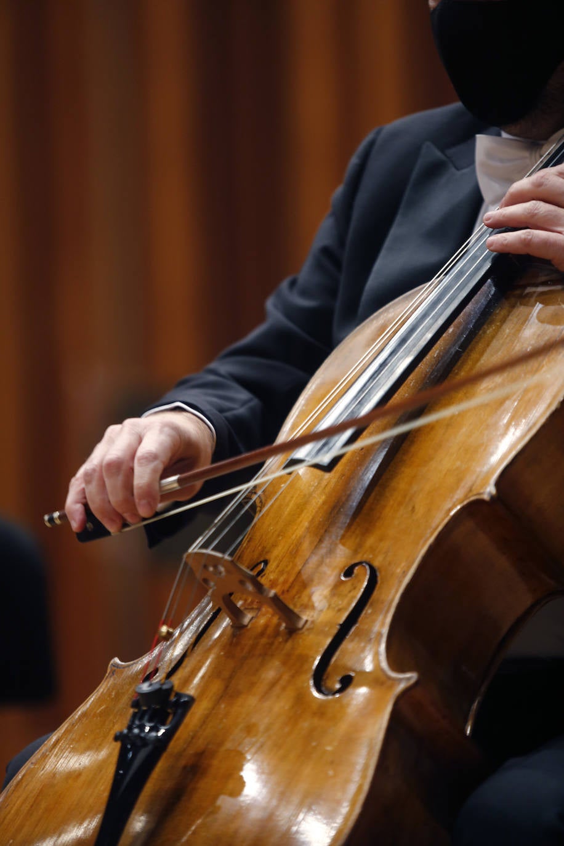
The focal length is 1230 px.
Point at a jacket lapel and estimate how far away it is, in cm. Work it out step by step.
Pixel: (426, 223)
Edge pixels: (360, 320), (473, 139)
Apparent span = sqrt((473 - 360)^2 + (320 - 139)^2) = 213 px
True span: about 21.8 cm
Distance from the camera = focal length * true span / apparent span = 1230 * 21.8 / 213 = 125.9 cm
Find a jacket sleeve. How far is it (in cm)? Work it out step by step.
Pixel: (278, 341)
Edge pixels: (215, 458), (377, 130)
Apparent span = sqrt((377 - 215)^2 + (458 - 130)^2) = 366 px
True span: about 40.2 cm
Distance from the camera = focal length * true span / apparent span = 1230 * 40.2 / 366 = 135.1 cm
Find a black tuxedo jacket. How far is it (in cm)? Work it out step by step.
Pixel: (346, 271)
Edge pixels: (215, 457), (473, 119)
Apparent span = sqrt((473 - 215)^2 + (457 - 119)^2) = 425 px
True span: about 45.8 cm
Distance from the camera = focal length * true span / apparent span = 1230 * 45.8 / 425 = 132.6 cm
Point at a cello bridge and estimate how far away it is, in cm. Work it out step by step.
Pixel: (237, 583)
Edge pixels: (185, 555), (301, 628)
Apparent span = sqrt((301 - 185)^2 + (628 - 555)^2) = 137 px
True span: about 9.9 cm
Distance from the camera = focal length * true span / apparent span = 1230 * 9.9 / 137 = 88.9 cm
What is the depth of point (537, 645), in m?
1.008
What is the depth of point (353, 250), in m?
1.332
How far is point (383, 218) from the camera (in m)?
1.327
